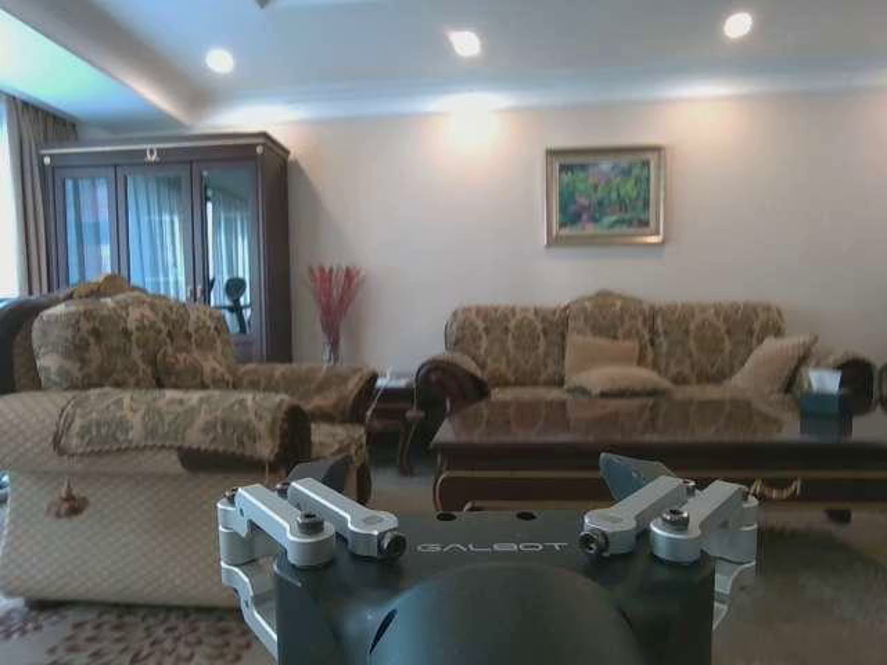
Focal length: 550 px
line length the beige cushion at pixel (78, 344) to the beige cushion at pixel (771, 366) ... 122.8 inches
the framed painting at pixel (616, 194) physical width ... 30.2 inches
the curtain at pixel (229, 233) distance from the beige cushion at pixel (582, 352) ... 93.6 inches
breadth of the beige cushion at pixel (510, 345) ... 19.9 inches
